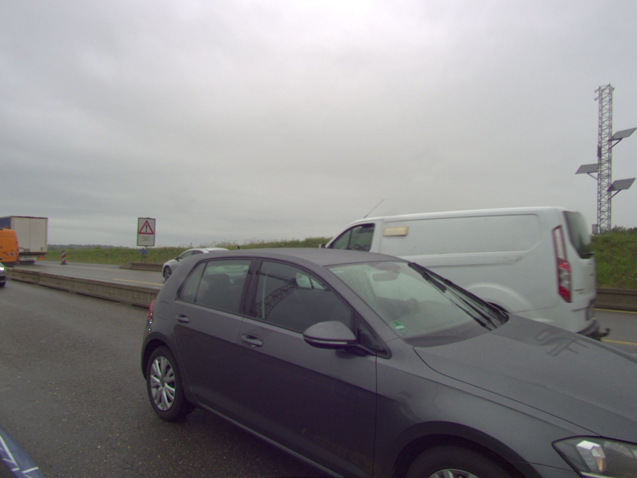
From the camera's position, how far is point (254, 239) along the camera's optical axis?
36.7 m

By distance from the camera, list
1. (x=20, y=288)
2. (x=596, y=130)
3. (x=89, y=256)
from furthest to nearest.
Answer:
1. (x=89, y=256)
2. (x=20, y=288)
3. (x=596, y=130)

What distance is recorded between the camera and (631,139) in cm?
421

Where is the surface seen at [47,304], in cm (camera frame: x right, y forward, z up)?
(-730, 1057, -171)

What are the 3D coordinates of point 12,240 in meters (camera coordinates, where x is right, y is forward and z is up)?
(-18.82, 24.16, -0.09)

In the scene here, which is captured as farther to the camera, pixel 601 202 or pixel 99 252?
pixel 99 252

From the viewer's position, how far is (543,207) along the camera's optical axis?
189 inches

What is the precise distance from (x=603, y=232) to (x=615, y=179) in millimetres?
567

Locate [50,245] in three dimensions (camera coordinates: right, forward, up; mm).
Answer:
(-22127, 32435, -543)

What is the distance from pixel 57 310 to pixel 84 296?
2807 millimetres

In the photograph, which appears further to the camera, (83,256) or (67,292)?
(83,256)

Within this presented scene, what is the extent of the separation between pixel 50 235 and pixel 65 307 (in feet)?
90.4

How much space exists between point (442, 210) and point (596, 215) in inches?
68.9

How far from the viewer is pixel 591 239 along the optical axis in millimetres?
4428

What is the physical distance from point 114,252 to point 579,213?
5256 centimetres

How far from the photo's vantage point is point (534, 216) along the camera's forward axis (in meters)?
4.88

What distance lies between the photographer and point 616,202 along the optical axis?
433cm

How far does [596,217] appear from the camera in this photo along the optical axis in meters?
4.44

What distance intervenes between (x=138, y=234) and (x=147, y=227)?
758 mm

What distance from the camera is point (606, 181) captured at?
4.32 meters

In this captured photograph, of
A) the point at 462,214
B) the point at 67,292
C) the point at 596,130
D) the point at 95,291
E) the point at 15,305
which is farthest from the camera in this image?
the point at 67,292

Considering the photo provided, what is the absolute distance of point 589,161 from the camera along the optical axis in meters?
4.49
